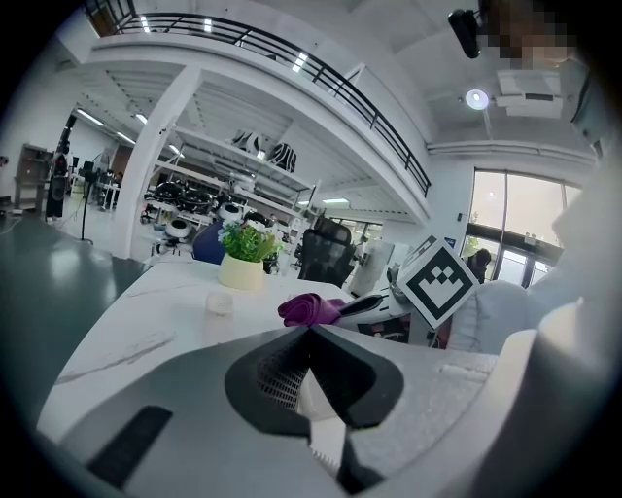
- Which has the lower depth value, the point at (426, 308) or the point at (429, 192)?
- the point at (426, 308)
- what's the real distance the point at (426, 308) to the point at (384, 168)
- around 2.77 meters
- the point at (186, 174) further from lens than the point at (384, 168)
True or false?
- false
